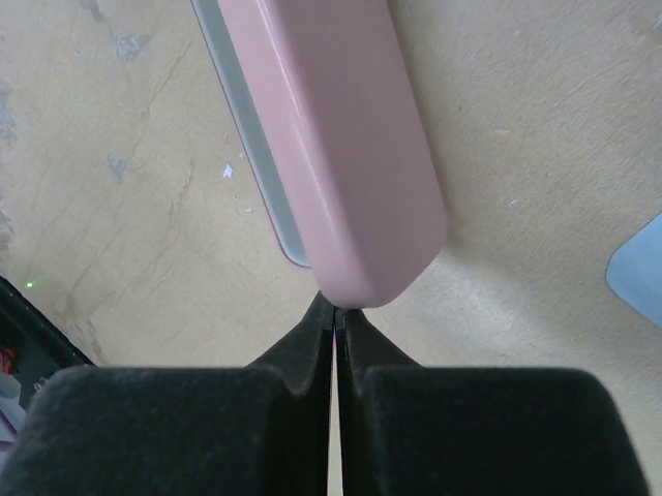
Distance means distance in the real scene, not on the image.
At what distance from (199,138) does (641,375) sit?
0.754ft

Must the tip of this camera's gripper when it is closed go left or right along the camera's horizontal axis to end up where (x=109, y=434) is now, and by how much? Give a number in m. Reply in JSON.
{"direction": "left", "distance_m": 0.017}

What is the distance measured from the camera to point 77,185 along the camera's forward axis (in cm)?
26.9

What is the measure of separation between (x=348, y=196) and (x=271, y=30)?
0.042 m

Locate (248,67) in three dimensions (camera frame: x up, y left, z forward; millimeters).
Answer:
(45, 22, 98)

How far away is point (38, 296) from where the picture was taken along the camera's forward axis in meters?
0.338

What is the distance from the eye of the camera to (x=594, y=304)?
0.521 ft

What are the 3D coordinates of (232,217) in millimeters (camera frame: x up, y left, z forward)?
(20, 58, 222)

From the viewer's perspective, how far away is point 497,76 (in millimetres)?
148

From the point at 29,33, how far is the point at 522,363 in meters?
0.330

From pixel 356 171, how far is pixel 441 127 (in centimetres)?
7.3

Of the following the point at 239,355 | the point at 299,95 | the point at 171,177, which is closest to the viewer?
the point at 299,95

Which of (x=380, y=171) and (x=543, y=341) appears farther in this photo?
(x=543, y=341)

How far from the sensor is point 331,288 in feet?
0.351

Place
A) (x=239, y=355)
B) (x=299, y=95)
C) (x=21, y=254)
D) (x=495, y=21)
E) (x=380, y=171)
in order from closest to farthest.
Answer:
(x=299, y=95) → (x=380, y=171) → (x=495, y=21) → (x=239, y=355) → (x=21, y=254)

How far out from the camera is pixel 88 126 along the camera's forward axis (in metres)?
0.246

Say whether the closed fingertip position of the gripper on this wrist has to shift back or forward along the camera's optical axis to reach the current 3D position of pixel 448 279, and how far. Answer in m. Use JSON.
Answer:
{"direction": "forward", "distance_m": 0.032}

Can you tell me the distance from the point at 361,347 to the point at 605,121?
0.395 ft

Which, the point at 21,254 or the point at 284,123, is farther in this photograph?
the point at 21,254

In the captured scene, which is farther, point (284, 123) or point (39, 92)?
point (39, 92)

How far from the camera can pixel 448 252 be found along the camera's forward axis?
0.177m

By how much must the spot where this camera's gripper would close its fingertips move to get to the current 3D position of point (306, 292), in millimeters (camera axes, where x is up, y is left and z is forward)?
(-5, 15, 67)

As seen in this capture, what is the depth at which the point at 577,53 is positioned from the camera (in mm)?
136

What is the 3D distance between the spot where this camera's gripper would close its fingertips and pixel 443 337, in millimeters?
70

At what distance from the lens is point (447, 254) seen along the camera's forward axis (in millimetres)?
178

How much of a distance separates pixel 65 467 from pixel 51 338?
38.8 centimetres

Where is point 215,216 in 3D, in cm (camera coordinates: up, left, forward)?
(2.1, 6.8, 22.6)
